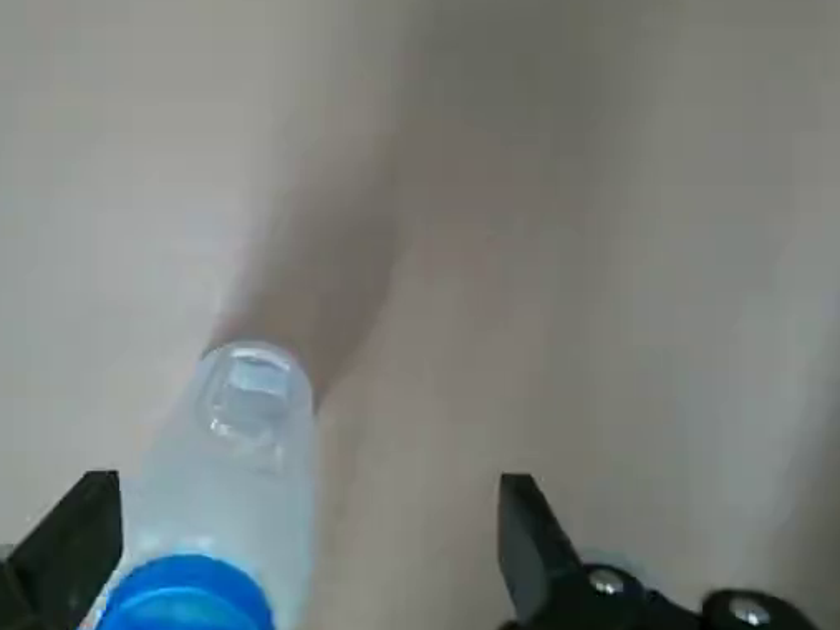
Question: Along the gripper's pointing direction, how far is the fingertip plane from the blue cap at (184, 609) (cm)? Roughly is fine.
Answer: approx. 5 centimetres

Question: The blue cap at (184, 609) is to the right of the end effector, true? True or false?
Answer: false

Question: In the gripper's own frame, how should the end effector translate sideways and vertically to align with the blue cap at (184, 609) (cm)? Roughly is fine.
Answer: left by 5 centimetres and down by 7 centimetres

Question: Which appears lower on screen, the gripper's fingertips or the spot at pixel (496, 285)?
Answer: the gripper's fingertips

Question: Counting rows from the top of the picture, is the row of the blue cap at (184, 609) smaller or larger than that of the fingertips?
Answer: larger

